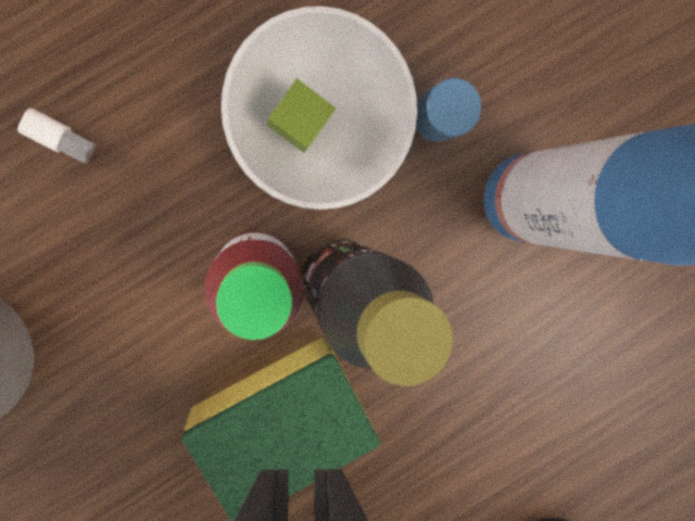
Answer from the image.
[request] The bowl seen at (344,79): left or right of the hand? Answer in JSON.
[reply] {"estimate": "right"}
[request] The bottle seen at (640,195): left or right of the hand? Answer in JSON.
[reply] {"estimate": "right"}
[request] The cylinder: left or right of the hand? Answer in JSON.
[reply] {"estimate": "right"}
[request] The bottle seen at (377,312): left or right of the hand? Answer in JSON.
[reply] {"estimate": "right"}
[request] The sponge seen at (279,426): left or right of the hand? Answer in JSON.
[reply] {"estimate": "left"}
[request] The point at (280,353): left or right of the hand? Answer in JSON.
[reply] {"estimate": "left"}
